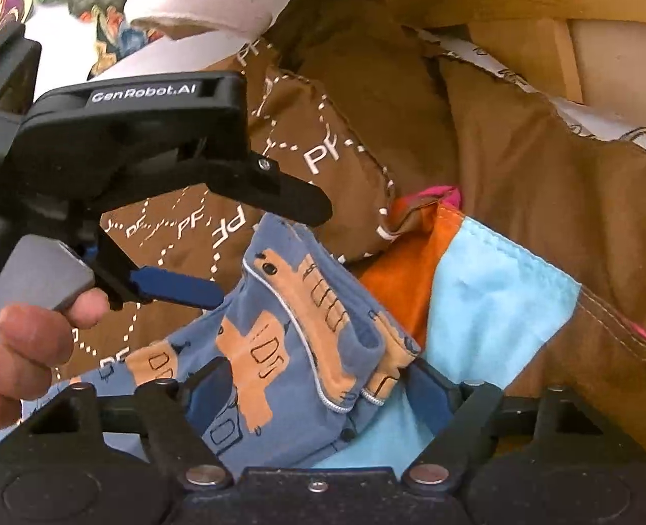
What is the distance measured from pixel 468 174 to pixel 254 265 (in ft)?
0.436

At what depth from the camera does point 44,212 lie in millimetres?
110

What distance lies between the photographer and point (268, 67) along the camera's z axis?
335mm

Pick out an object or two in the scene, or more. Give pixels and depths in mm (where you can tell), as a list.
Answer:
- pants [273,359]: 203 mm
- pink scrap [438,192]

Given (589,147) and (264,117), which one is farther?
(264,117)

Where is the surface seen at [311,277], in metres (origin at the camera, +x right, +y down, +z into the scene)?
(-0.006, 0.008, 0.194)

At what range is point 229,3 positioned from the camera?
0.837ft

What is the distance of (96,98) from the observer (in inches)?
3.49

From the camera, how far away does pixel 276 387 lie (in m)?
0.191

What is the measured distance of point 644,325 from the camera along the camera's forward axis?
7.9 centimetres

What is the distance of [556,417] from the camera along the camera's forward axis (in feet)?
0.228

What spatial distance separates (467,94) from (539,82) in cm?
11.4

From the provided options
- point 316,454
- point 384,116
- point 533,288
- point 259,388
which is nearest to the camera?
point 533,288

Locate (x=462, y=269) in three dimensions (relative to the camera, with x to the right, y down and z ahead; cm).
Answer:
(5.6, 0.3, 14.7)

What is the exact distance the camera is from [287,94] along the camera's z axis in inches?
10.89

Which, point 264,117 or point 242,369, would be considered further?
point 264,117

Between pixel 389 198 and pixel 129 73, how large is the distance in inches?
21.36

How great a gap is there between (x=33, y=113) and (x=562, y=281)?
182 millimetres
